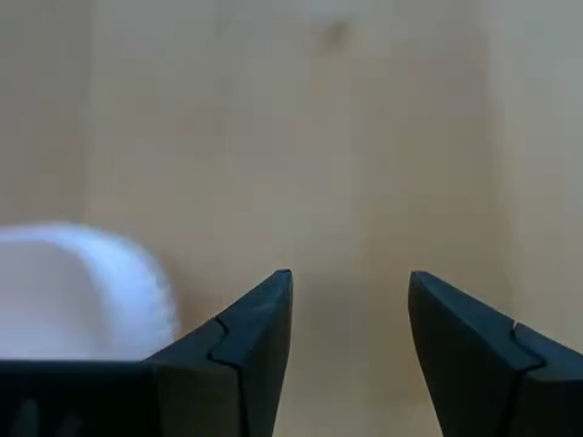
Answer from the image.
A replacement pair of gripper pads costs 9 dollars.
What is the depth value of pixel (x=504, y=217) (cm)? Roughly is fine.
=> 11
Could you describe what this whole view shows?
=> Two dark gripper fingers reach in from the bottom of the view over a pale, wood-like surface. A blurry white object with a curved edge is partly visible at the left. The space between the fingers looks empty.
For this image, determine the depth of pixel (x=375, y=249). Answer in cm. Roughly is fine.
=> 12
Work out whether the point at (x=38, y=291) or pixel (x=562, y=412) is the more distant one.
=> point at (x=38, y=291)
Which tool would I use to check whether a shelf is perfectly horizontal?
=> A spirit level
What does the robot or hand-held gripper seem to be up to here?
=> Hovering with open jaws, perhaps before a grasp
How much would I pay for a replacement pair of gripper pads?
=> A replacement pair of gripper pads costs 9 dollars.
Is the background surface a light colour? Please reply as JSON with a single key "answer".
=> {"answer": "yes"}
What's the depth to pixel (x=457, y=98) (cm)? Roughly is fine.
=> 12
